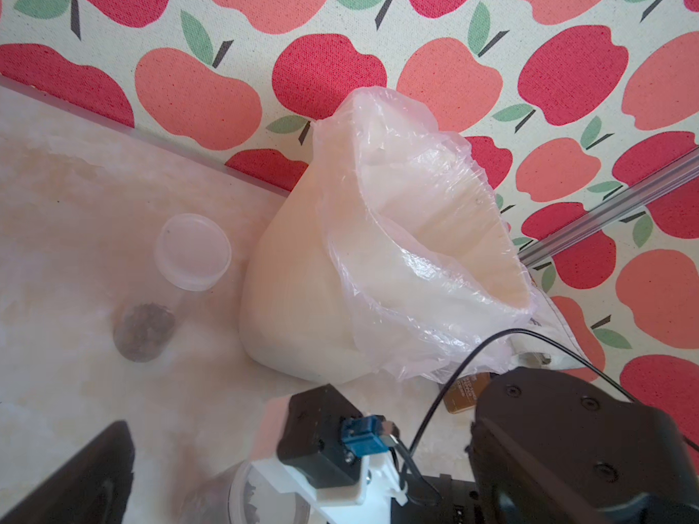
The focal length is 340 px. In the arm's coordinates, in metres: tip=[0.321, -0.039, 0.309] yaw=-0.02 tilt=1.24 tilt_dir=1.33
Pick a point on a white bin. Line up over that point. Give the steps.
White bin: at (297, 310)
Going straight down, the gripper lands at: (113, 515)
Error right in the picture ≈ 0.093 m
Error up in the picture ≈ 0.142 m
Picture right, in the arm's axes = (cos(yaw), sin(yaw)) = (cos(-0.02), sin(-0.02)) = (1.000, -0.020)
Picture up, in the arm's axes = (-sin(yaw), cos(yaw)) = (0.020, 1.000)
Move = error right × picture right + error up × picture up = 0.093 × (1.000, -0.020) + 0.142 × (0.020, 1.000) = (0.096, 0.140) m
Target = tip + move = (0.321, -0.039) + (0.096, 0.140) = (0.417, 0.101) m
Length of the move = √(0.096² + 0.140²) = 0.170 m
Lined up already (within 0.02 m)? 0.170 ≥ 0.02, so no
